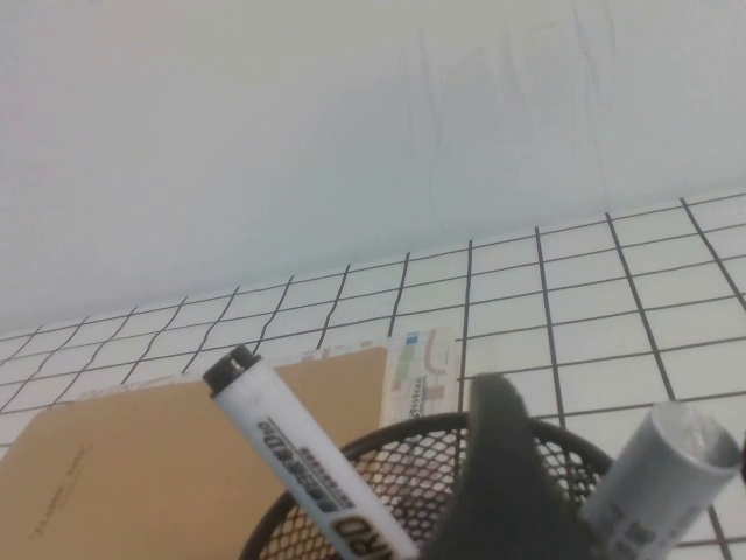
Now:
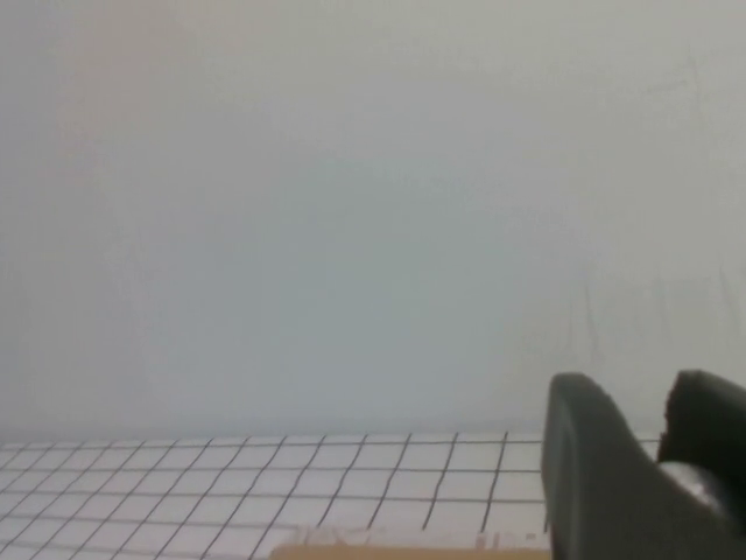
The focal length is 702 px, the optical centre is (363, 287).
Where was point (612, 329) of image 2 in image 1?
[451, 116]
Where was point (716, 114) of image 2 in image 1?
out of view
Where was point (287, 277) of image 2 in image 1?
[51, 105]
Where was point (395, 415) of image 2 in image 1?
[216, 275]
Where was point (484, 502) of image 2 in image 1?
[316, 335]
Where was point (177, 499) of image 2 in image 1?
out of view
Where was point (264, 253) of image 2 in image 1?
[15, 76]
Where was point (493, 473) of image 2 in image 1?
[329, 308]
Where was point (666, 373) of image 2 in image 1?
[516, 165]
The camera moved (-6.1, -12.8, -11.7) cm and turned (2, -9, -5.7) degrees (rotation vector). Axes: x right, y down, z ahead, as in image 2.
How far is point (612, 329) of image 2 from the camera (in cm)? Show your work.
In image 1: (451, 116)
Lens distortion: small
Corrected for the turn = (451, 116) rotated by (-2, 9, 5.7) degrees = (581, 152)
Shift in y = 152 − 329 = -177 px
Pixels from centre = 152 − 287 = -135 px
Depth = (focal length × move down − pixels from centre × move ahead) ÷ shift = (702 × (-12.8) − (-135) × (-11.7)) ÷ (-177) = (-8985.6 − 1579.5) ÷ (-177) = -10565.1 ÷ (-177) = 59.7 cm
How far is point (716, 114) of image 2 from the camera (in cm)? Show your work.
In image 1: out of view, so can't triangulate
Depth ≈ 51.4 cm
